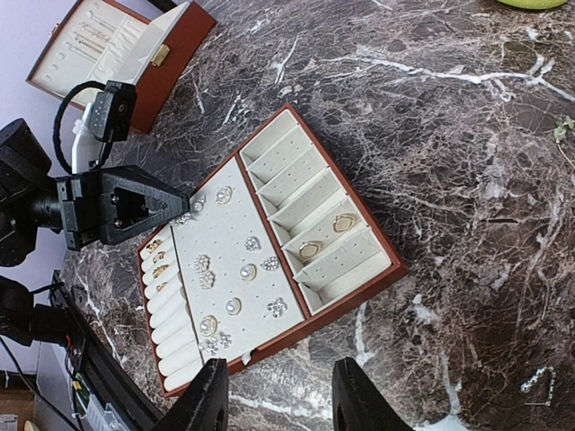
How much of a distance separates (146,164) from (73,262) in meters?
0.271

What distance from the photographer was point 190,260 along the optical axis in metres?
0.238

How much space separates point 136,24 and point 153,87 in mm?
247

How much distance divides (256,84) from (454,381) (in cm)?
31.1

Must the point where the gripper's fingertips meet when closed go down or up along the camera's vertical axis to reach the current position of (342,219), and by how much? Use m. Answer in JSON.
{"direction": "up", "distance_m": 0.050}

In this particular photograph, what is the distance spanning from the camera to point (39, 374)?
1.603 feet

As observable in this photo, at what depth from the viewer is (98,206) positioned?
9.39 inches

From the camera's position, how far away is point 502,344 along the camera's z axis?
119 mm

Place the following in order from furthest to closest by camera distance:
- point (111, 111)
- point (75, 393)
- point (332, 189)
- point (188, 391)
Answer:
point (75, 393) > point (111, 111) > point (332, 189) > point (188, 391)

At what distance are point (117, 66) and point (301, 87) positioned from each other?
1.534 ft

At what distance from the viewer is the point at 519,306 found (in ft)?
0.394

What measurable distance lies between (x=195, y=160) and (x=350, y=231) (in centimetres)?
20.9

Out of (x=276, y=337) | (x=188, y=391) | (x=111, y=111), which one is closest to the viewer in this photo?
(x=188, y=391)

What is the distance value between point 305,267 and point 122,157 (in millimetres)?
428

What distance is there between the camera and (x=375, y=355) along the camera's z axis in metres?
0.158

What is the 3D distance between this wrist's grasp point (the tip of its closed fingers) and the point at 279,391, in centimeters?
11.1

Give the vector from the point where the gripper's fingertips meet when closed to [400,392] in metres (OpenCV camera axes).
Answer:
(0.066, 0.046, 0.048)

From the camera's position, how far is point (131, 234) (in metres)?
0.244

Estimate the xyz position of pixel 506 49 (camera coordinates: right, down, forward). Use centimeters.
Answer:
(16.4, -12.0, 15.8)

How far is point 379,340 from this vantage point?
0.160 m

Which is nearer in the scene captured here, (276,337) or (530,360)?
(530,360)

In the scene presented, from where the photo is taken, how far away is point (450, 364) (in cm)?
13.2

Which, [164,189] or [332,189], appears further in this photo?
[164,189]

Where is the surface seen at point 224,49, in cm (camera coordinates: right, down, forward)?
(-7.7, -23.4, 38.6)

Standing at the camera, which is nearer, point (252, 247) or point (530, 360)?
point (530, 360)

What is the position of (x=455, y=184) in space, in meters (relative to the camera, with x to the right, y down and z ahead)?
(0.104, -0.019, 0.161)

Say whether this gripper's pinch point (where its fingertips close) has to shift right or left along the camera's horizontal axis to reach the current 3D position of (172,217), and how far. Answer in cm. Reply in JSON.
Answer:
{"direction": "left", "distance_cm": 8.8}
